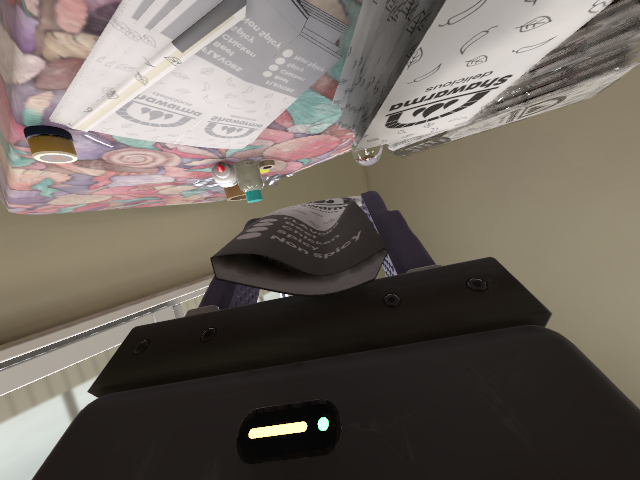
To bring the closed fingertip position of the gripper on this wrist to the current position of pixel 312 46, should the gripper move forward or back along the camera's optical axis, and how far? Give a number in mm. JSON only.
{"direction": "forward", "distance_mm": 55}

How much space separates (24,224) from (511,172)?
6.951ft

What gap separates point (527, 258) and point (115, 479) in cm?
193.7

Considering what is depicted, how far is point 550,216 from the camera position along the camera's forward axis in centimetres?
134.0

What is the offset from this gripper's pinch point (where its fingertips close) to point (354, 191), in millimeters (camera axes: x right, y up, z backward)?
(279, 372, -1688)

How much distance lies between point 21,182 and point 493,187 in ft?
6.37

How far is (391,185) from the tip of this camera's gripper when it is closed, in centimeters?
187.1

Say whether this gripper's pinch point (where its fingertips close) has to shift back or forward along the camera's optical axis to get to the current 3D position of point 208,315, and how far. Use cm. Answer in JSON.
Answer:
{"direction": "back", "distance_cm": 8.2}

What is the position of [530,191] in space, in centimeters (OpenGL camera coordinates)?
(125.0, 28.8, -137.1)

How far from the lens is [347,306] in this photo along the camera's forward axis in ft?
0.20

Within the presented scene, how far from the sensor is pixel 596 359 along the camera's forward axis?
1347 millimetres

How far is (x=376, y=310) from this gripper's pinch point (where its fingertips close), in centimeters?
10.1

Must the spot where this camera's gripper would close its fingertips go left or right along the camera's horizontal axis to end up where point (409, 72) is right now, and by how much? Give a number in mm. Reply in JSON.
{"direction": "right", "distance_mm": 49}

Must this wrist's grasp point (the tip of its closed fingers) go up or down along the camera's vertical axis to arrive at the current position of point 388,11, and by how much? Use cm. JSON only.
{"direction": "up", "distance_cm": 10.8}

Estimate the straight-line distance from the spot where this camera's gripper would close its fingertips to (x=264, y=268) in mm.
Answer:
80

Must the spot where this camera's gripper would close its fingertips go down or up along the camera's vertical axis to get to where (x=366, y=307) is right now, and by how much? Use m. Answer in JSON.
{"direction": "down", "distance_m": 0.031}

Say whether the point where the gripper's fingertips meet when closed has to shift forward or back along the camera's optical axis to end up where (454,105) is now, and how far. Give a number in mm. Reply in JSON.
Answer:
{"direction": "forward", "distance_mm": 23}

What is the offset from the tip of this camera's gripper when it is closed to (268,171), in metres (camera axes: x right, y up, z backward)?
(-0.135, 0.171, -0.472)

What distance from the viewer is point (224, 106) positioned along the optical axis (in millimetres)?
269

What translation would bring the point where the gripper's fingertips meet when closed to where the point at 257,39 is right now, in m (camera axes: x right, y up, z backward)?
(-0.046, 0.147, -0.034)
